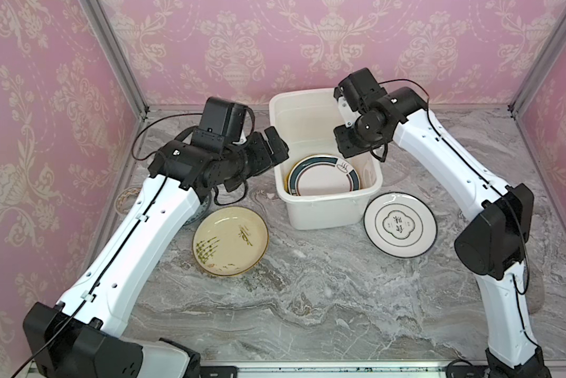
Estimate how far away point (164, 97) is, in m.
1.251
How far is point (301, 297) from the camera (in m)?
0.868
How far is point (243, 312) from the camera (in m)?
0.851
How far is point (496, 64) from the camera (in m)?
1.146
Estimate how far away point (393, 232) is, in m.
0.962
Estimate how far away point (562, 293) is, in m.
0.871
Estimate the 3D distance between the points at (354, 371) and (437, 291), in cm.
25.0
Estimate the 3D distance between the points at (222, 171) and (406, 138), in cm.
28.8
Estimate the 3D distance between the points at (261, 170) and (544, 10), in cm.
86.1
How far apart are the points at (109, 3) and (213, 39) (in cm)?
26.9
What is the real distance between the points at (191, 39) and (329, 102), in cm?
42.1
